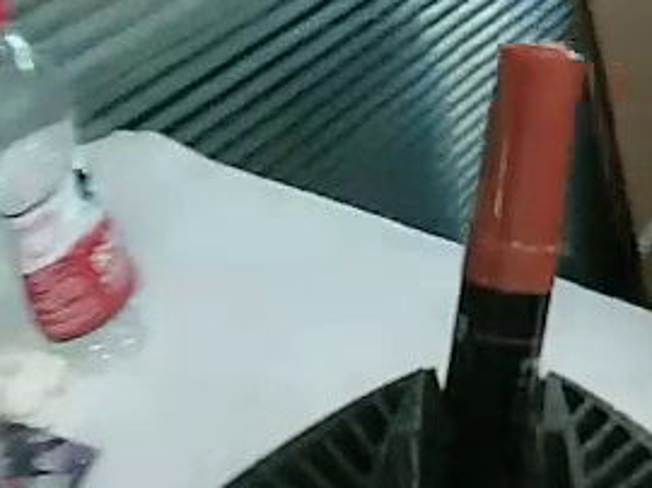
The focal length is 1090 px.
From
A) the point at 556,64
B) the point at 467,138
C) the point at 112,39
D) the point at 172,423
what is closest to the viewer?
the point at 556,64

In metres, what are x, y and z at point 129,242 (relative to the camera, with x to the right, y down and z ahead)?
(-0.121, -0.001, 0.717)

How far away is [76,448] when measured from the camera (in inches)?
22.80

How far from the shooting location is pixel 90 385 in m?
0.621

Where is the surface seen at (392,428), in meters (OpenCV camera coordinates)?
(0.007, 0.020, 0.120)

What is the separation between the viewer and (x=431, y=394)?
132mm

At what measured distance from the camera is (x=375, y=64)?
1.079 m

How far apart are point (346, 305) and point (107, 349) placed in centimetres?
12.9

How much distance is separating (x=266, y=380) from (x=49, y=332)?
0.369 ft

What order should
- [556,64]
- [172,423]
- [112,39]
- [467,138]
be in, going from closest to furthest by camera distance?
[556,64]
[172,423]
[112,39]
[467,138]

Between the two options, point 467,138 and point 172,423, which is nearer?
point 172,423

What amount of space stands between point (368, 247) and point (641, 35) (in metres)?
0.647

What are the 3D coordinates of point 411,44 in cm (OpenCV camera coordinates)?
(8.6, -20.4, 111.1)

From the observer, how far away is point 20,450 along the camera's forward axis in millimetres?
574

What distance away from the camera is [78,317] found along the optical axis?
596mm

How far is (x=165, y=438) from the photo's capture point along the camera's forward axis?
0.582 meters

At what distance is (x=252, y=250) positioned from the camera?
0.687m

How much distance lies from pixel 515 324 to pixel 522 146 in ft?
0.072

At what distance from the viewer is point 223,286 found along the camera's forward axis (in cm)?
66.7

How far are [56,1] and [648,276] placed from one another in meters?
0.777

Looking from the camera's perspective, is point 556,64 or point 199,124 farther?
point 199,124

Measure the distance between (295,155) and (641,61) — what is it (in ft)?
1.401
